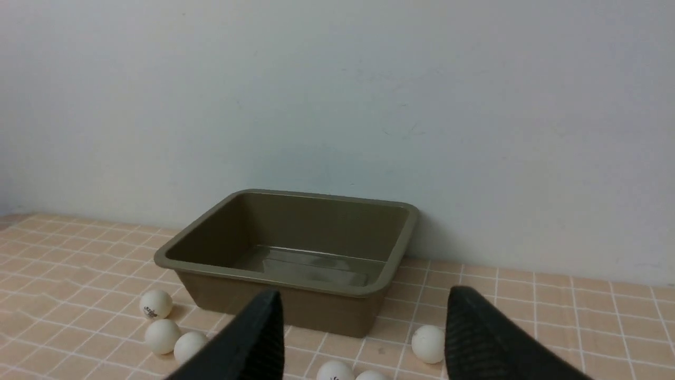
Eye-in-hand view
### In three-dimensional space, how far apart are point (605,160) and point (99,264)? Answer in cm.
Around 74.8 cm.

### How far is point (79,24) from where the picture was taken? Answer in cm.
Maybe 74.0 cm.

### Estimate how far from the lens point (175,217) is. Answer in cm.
The camera is 85.8 cm from point (175,217).

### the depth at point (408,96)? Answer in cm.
About 63.0 cm from the camera.

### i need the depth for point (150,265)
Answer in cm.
Maybe 75.5 cm.

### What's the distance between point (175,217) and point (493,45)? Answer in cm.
They're about 60.0 cm apart.

